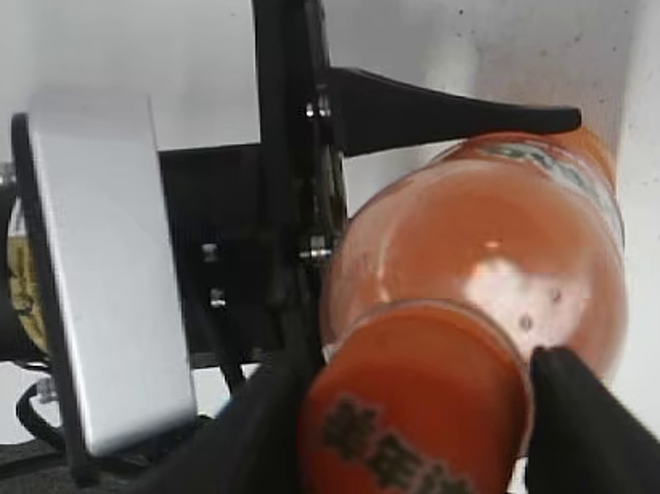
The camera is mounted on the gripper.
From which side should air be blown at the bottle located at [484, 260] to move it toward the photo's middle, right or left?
right
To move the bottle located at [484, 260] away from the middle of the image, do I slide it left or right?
right
